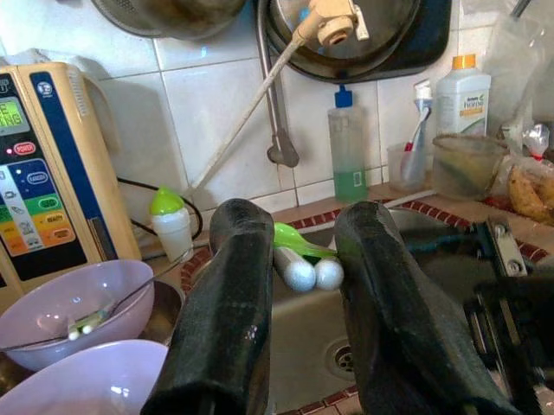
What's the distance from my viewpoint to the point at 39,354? 29.2 cm
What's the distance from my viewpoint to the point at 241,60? 57.7 cm
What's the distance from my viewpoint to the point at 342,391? 28.1 cm
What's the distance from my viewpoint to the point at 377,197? 66.5 cm
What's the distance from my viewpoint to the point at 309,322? 58.8 cm
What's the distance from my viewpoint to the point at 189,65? 55.4 cm
